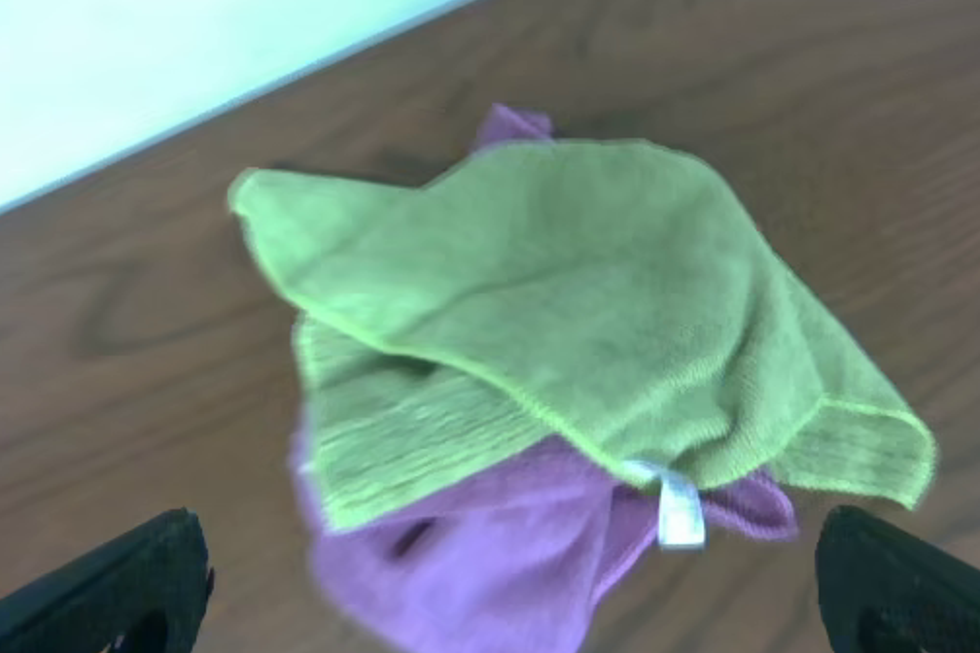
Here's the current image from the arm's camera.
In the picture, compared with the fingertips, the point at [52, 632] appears lower.
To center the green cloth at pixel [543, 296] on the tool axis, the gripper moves 1.5 centimeters to the right and 2.1 centimeters down.
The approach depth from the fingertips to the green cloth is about 16.1 centimeters.
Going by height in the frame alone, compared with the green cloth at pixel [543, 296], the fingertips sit lower.
